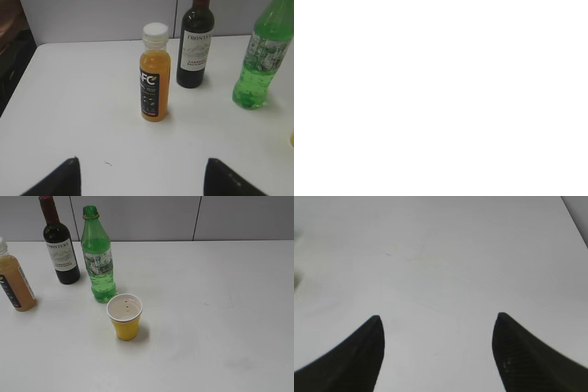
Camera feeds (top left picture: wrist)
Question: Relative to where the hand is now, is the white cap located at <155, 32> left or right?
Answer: Right.

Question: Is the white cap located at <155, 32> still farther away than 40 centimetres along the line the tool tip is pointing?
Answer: No.

